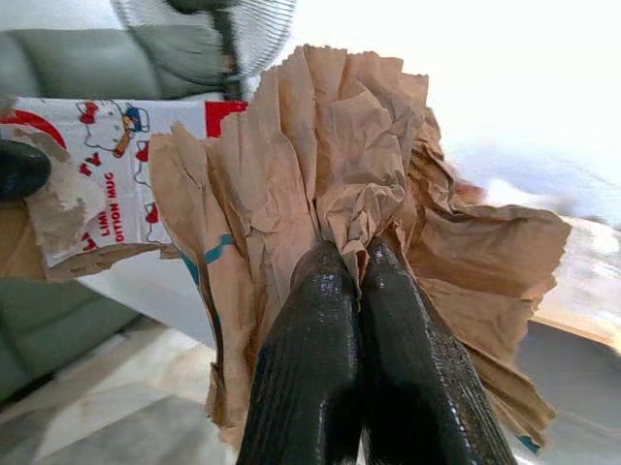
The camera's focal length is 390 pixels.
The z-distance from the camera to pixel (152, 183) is 4.8 in.
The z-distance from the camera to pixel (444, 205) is 4.8 in.
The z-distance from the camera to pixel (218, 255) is 4.5 in.
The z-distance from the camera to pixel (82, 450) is 36.2 in.
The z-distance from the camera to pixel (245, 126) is 4.9 in.
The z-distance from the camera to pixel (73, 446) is 36.6 in.
